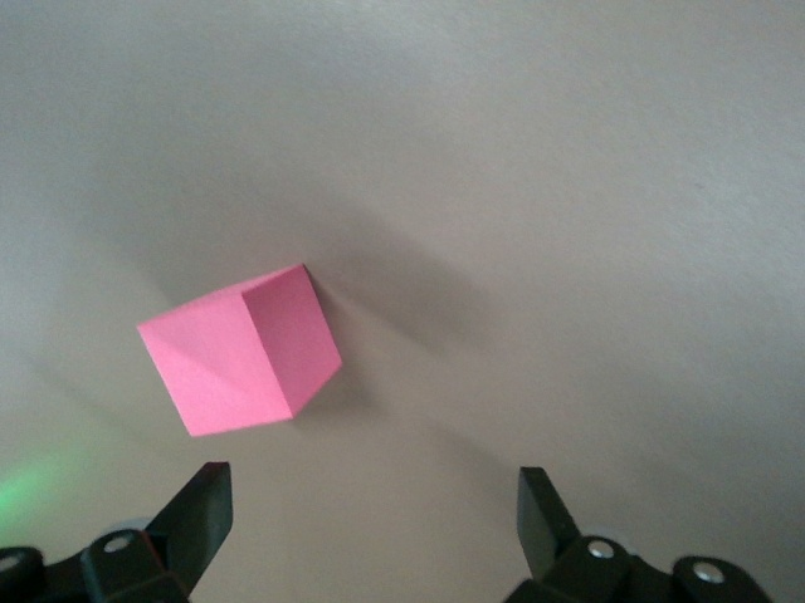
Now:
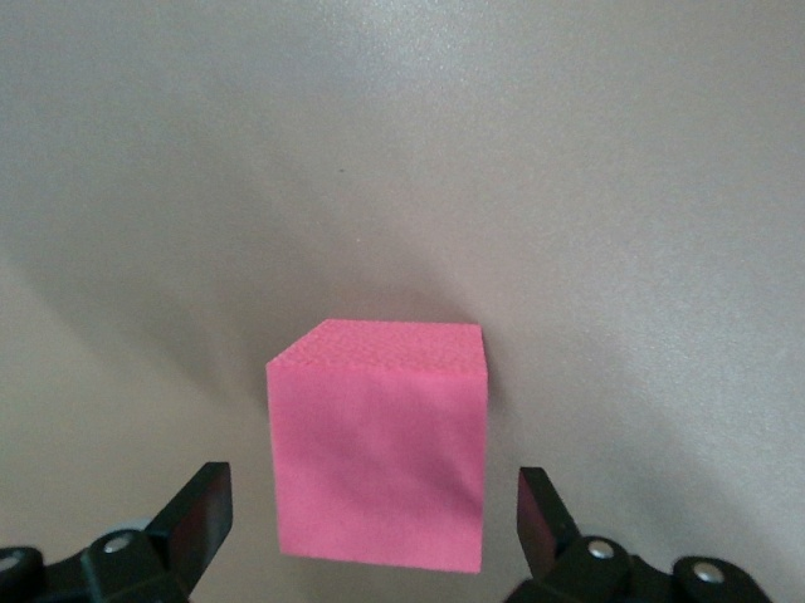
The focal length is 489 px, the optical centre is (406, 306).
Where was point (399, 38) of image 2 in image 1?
[175, 91]
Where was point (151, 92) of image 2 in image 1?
[63, 182]
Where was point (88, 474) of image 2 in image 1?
[128, 435]
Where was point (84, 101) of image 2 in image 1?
[34, 201]
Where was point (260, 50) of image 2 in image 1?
[107, 132]
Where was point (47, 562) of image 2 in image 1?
on the gripper
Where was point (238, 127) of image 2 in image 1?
[115, 185]
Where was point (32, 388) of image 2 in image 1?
[79, 390]
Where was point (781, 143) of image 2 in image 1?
[431, 61]
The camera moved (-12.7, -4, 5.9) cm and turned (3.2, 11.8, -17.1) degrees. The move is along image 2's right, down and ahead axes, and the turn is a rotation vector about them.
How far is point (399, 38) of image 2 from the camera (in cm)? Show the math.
Match in image 1: (175, 91)
Lens distortion: small
Corrected for the turn = (175, 91) rotated by (-3.2, -11.8, 17.1) degrees = (128, 22)
Parallax in x = 128 - 399 = -271 px
Pixels from centre = 128 - 406 = -278 px
Depth = (focal length * move right - pixels from centre * move ahead) / parallax = (489 * (-12.7) - (-278) * 5.9) / (-271) = (-6210.3 - (-1640.2)) / (-271) = -4570.1 / (-271) = 16.9 cm
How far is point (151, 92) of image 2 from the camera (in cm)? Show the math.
Match in image 1: (63, 182)
Lens distortion: small
Corrected for the turn = (63, 182) rotated by (-3.2, -11.8, 17.1) degrees = (-43, 65)
Parallax in x = -43 - 151 = -194 px
Pixels from centre = -43 - 406 = -449 px
Depth = (focal length * move right - pixels from centre * move ahead) / parallax = (489 * (-12.7) - (-449) * 5.9) / (-194) = (-6210.3 - (-2649.1)) / (-194) = -3561.2 / (-194) = 18.4 cm
